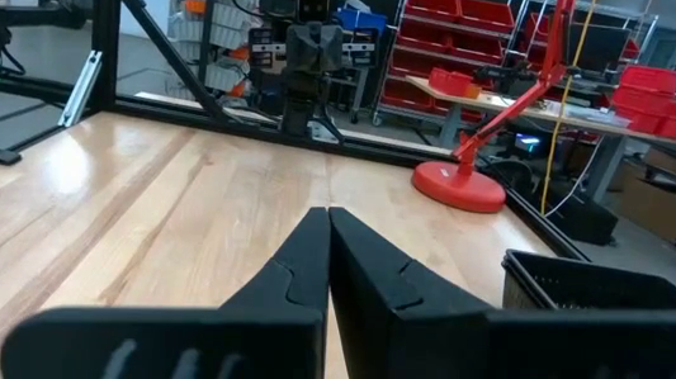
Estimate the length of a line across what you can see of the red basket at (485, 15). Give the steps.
Physical span: about 51.6 cm
Edges: (462, 11), (512, 19)
Span in the image = sqrt((512 - 462)^2 + (19 - 11)^2) = 51 px
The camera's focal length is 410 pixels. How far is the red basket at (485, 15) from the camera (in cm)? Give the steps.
Distance = focal length * physical span / span in the image = 410 * 51.6 / 51 = 414.8 cm
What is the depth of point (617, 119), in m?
2.51
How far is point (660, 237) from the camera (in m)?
3.09
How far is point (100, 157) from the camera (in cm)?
56.5
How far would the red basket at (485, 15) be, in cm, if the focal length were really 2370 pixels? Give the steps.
Distance = focal length * physical span / span in the image = 2370 * 51.6 / 51 = 2397.9 cm
